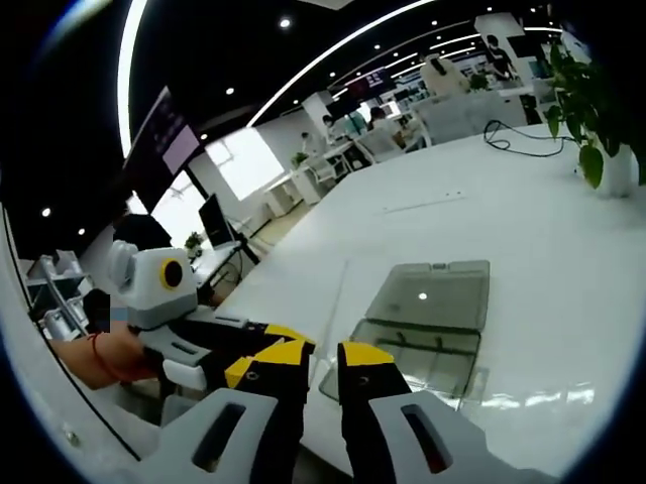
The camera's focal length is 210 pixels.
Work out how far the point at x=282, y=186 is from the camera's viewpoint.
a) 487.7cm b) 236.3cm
a
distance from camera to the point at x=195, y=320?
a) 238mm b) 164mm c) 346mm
b
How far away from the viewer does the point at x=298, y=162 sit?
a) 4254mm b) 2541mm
a
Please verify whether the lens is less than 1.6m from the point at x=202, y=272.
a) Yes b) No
a
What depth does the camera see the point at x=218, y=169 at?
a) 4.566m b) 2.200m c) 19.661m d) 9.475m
a
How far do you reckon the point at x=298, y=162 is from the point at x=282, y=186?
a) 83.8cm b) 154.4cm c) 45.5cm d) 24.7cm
a
